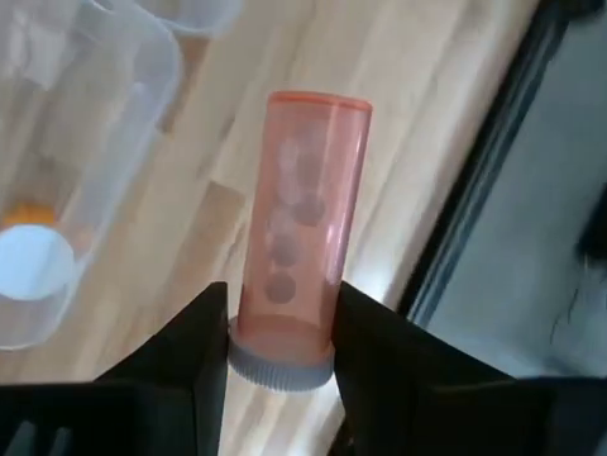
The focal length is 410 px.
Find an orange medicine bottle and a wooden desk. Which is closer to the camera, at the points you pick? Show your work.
Orange medicine bottle: at (301, 228), depth ~ 8.6 cm
Wooden desk: at (362, 76), depth ~ 37.0 cm
Comparison: 8.6 < 37.0
Closer: orange medicine bottle
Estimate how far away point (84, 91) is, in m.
0.275
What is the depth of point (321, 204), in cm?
8.6
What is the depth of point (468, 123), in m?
0.446
